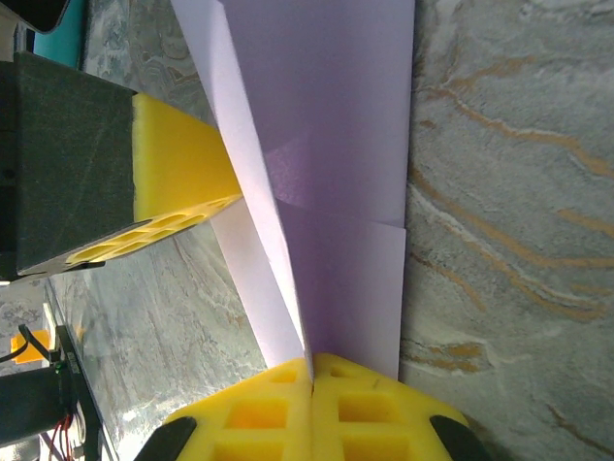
**Please report the distance between the lens and pixel x=295, y=207. No need to be exact.**
approx. 4 in

**What's the straight distance from pixel x=78, y=385 over to pixel x=438, y=430? No need to be exact.**
approx. 16 in

**Who's farther from the camera here, pixel x=78, y=385 or pixel x=83, y=172?**
pixel x=78, y=385

**Pixel x=264, y=341 and pixel x=438, y=430: which is further from the camera?**
pixel x=264, y=341

**I'd like the distance from the camera to pixel x=96, y=428. No need to be exact.**
approx. 13 in

**Distance of pixel x=361, y=209 from the lens? No need to be exact.**
approx. 3 in

**how far apart pixel x=264, y=341 and pixel x=295, y=207
No need to be exact.**
approx. 2 in

